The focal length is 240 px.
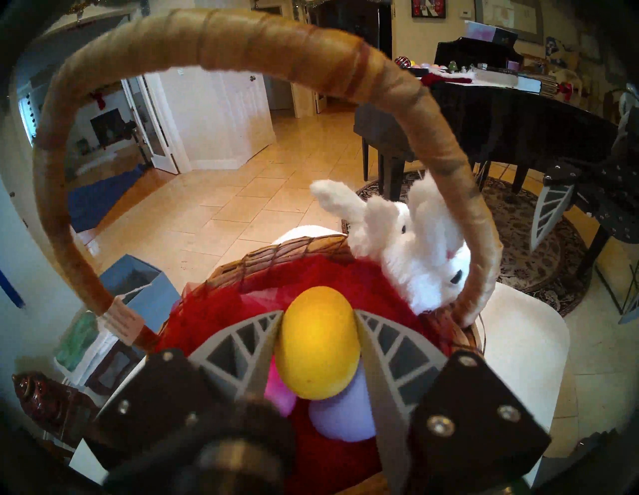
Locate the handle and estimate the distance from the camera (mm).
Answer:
(242,48), 48 mm

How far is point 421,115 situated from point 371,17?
15.606 feet

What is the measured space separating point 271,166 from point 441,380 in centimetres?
293.4

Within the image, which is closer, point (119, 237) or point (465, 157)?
point (465, 157)

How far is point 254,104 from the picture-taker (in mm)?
2927

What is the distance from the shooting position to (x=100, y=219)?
2.328 m

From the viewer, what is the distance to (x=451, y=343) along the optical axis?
151 mm

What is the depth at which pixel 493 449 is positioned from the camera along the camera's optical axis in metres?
0.039

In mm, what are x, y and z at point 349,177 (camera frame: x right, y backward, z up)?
(306, -2349, 673)

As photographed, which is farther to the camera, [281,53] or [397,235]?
[397,235]

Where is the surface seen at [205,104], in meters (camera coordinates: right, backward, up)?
(-1.221, -2.416, 1.533)

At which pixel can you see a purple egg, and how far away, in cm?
(341, 412), 10.5 cm

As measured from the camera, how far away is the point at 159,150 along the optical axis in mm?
2986

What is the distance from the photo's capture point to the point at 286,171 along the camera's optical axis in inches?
102.39

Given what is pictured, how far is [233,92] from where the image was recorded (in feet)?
8.370

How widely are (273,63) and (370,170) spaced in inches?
97.06

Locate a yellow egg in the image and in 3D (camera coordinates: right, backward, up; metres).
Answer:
(317, 342), at (0.000, -0.106, -0.042)

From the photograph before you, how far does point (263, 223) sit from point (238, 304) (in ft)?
5.724

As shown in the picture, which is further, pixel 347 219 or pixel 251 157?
pixel 251 157

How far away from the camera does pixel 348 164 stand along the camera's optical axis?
2582mm
